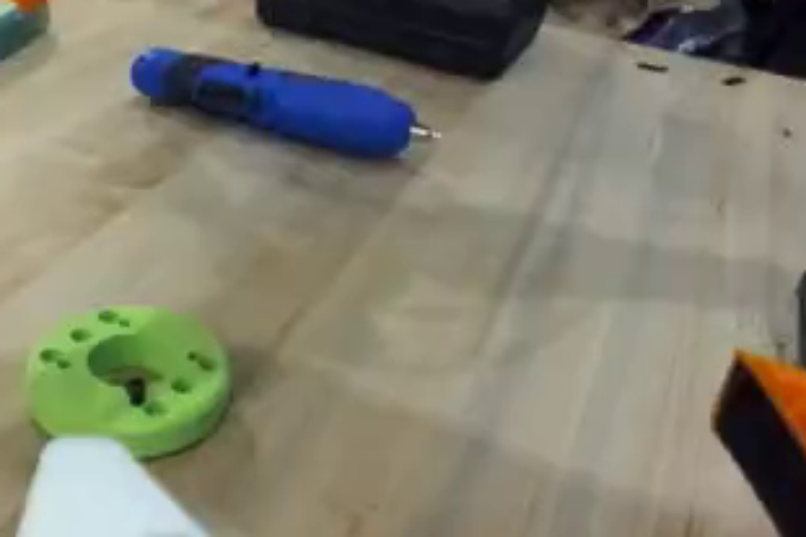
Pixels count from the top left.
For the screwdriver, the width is 41 millimetres.
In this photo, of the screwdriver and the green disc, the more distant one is the screwdriver.
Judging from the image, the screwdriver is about 220 millimetres long.
